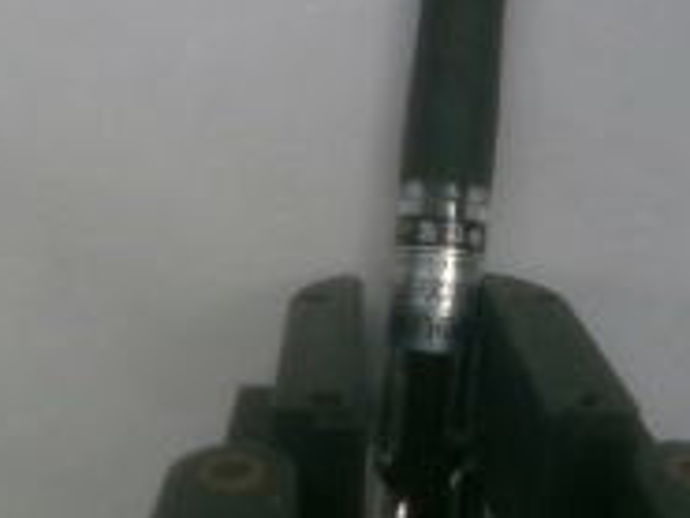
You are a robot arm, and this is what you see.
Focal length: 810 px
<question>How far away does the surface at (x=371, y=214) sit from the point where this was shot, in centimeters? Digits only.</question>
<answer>11.3</answer>
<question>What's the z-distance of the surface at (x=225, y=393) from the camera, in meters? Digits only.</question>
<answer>0.113</answer>
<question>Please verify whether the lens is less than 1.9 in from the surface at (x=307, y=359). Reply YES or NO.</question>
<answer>NO</answer>
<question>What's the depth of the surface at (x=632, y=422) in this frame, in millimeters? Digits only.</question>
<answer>68</answer>
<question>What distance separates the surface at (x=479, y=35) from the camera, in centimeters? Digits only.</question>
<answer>8.8</answer>
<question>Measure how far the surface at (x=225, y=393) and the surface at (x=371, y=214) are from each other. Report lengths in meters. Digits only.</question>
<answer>0.032</answer>
